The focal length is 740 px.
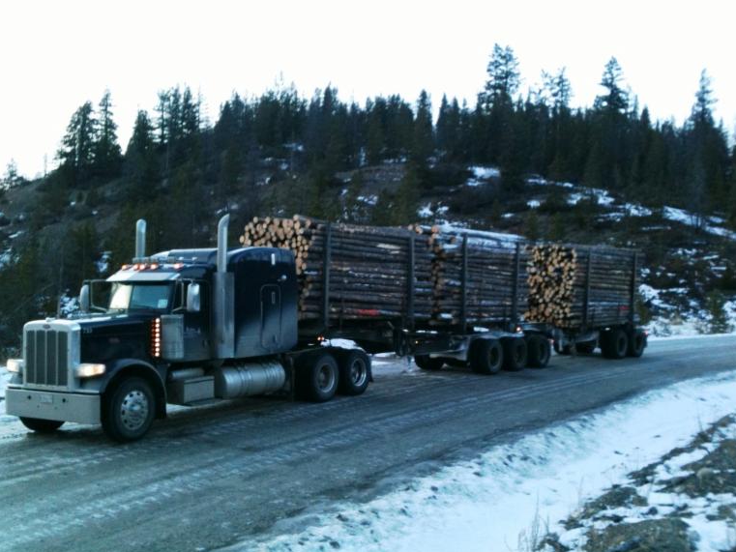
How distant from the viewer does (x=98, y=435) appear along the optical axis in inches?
416

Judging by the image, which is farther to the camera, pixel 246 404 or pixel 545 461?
pixel 246 404

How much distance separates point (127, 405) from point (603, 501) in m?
6.23

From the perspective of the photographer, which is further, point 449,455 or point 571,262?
point 571,262

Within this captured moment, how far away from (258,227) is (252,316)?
2.53 metres

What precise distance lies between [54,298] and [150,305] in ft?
95.3

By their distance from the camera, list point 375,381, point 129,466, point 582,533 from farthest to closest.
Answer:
point 375,381 → point 129,466 → point 582,533

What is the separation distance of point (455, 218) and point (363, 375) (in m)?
59.8

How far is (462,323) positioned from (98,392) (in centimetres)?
1022

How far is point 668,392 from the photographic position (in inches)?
620

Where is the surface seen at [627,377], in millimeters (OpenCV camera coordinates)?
(6395, 2505, 18164)

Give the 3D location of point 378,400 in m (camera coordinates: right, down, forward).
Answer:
(0.20, 2.37, 13.97)

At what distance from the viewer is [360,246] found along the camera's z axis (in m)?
15.1

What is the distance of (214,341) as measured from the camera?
464 inches

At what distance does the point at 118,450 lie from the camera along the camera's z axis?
9.71 m

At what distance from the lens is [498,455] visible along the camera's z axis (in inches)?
381

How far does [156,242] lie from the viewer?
4809cm

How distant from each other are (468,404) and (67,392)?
715cm

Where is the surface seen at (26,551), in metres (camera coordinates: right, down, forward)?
(-2.90, 2.34, 6.26)

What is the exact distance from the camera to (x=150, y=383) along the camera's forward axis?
10.5 m

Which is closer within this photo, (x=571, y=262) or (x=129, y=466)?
(x=129, y=466)

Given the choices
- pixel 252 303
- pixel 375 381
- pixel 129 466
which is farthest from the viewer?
pixel 375 381

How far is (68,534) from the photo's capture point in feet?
21.8
